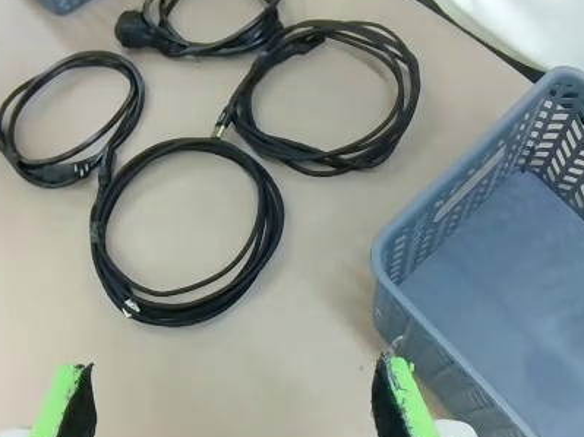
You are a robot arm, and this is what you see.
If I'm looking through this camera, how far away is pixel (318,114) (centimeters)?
48.1 centimeters
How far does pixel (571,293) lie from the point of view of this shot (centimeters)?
39.4 centimeters
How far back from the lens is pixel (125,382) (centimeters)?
38.6 centimeters
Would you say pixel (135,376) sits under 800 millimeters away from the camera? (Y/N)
Y
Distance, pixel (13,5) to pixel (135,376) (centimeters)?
51.1 centimeters
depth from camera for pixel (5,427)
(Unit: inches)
14.6 inches
